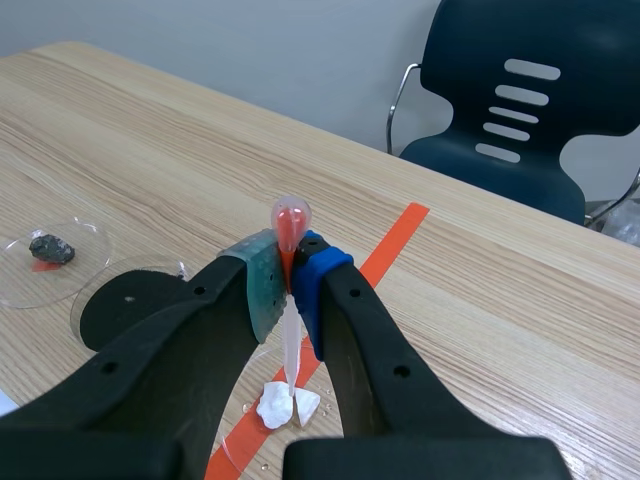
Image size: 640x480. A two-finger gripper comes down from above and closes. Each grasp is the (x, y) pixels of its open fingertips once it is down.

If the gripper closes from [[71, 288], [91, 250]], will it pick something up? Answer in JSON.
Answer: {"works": false, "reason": "misses"}

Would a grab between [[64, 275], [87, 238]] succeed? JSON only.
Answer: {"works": false, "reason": "slips"}

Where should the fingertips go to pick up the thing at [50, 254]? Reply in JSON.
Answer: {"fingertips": [[47, 274], [66, 238]]}

